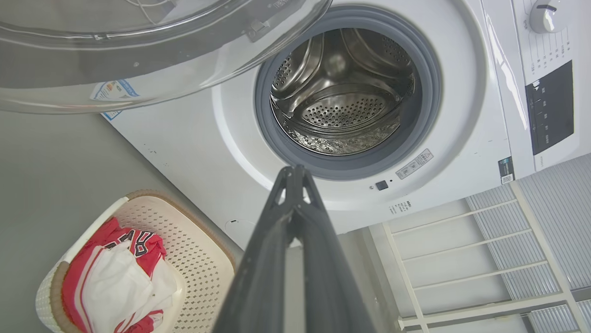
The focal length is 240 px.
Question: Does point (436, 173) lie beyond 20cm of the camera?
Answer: yes

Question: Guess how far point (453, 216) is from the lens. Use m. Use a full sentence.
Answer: The depth of point (453, 216) is 1.828m.

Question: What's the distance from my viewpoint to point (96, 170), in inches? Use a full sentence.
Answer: The distance from the camera to point (96, 170) is 19.6in.

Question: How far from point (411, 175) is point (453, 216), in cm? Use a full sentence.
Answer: A string stretched from point (453, 216) to point (411, 175) would measure 166.2cm.

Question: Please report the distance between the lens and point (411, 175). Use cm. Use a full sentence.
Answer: The camera sees point (411, 175) at a depth of 52.3cm.

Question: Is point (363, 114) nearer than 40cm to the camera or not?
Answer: no

